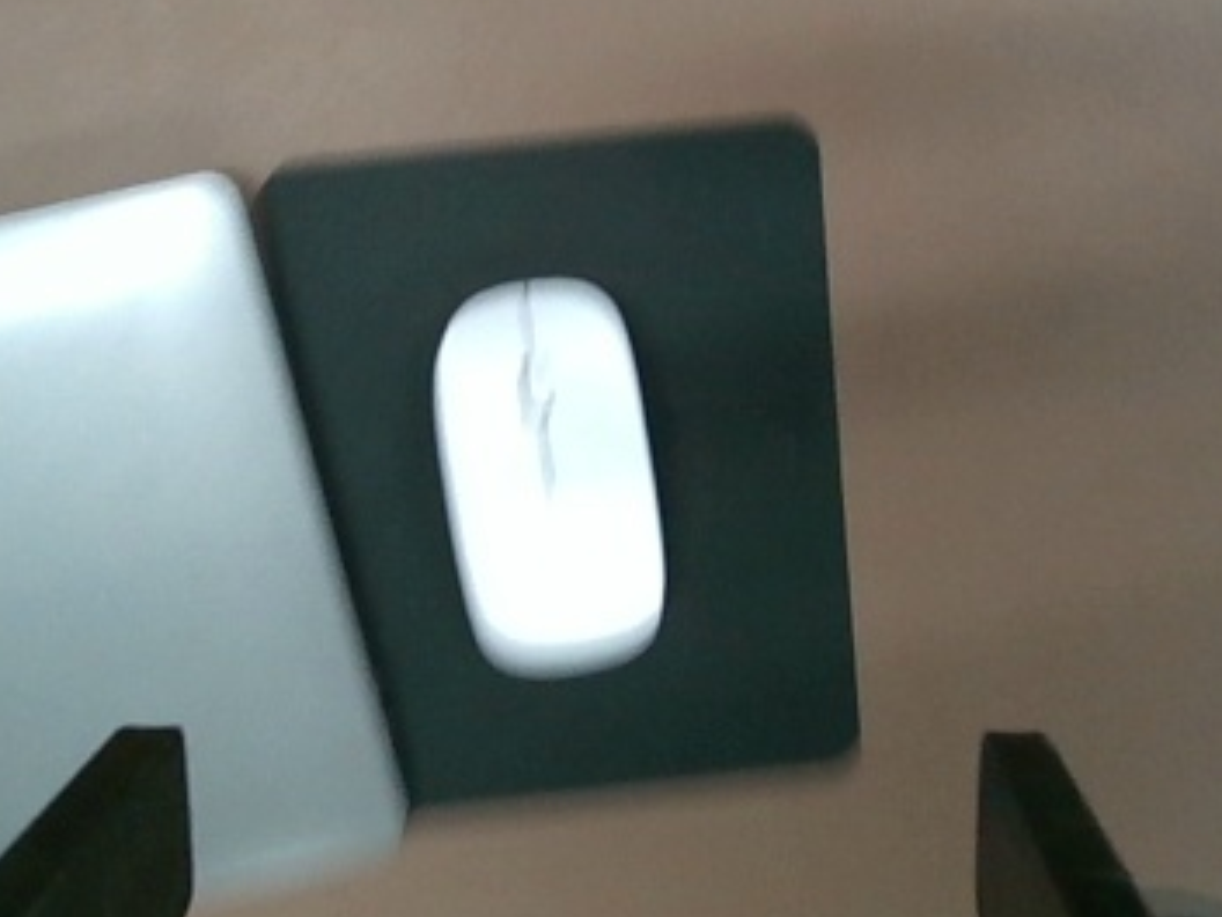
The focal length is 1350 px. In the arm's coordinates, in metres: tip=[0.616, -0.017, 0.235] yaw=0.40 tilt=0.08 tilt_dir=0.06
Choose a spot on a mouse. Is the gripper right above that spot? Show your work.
Mouse: at (536, 373)
Going straight down, the gripper lands at: (575, 416)
Gap right in the picture ≈ -0.011 m
Gap up in the picture ≈ 0.012 m
Picture right, in the arm's axes = (cos(yaw), sin(yaw)) = (cos(0.40), sin(0.40)) = (0.921, 0.389)
Picture up, in the arm's axes = (-sin(yaw), cos(yaw)) = (-0.389, 0.921)
Move = gap right × picture right + gap up × picture up = -0.011 × (0.921, 0.389) + 0.012 × (-0.389, 0.921) = (-0.015, 0.007) m
New position = tip + move = (0.616, -0.017) + (-0.015, 0.007) = (0.601, -0.010) m
Length of the move = √((-0.015)² + 0.007²) = 0.017 m
Lined up (within 0.02 m)? 0.017 < 0.02, so yes
